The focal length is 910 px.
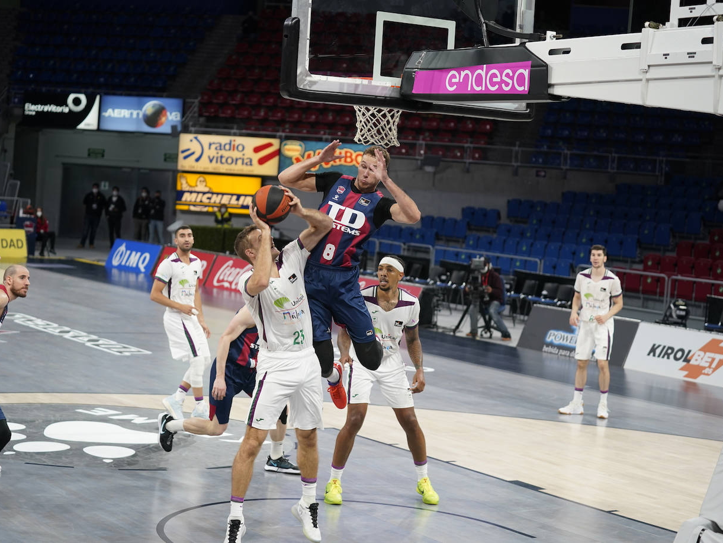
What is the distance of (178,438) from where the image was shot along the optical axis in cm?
924

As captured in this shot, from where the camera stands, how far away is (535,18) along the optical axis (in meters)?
8.09

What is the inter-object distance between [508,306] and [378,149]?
51.4 feet

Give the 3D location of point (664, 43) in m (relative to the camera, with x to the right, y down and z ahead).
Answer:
(2.03, -1.53, 6.13)

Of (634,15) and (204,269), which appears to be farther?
(204,269)

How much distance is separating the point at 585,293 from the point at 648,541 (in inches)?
226

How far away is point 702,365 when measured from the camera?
1538 centimetres

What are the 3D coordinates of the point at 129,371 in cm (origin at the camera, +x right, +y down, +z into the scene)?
(-319, 137, 1241)

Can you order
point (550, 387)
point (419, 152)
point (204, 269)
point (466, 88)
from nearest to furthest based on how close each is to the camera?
point (466, 88) < point (550, 387) < point (204, 269) < point (419, 152)

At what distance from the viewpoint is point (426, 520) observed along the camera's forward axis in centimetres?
710

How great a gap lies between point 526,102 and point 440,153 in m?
21.1

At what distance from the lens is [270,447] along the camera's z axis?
8.99 metres

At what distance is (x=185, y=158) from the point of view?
99.6ft

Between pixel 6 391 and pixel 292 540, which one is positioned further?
pixel 6 391

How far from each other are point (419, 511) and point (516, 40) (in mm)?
4147

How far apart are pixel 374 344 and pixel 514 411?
5376 millimetres

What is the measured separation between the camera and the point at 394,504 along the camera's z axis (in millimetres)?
7462

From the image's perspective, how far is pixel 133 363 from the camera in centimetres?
1304

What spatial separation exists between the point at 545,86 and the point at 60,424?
19.2 feet

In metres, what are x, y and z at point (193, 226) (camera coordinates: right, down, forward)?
(-5.23, -1.39, 28.14)

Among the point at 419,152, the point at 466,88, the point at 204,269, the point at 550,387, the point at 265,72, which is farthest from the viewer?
the point at 265,72

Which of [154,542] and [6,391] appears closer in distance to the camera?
[154,542]

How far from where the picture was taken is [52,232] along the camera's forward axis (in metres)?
28.8
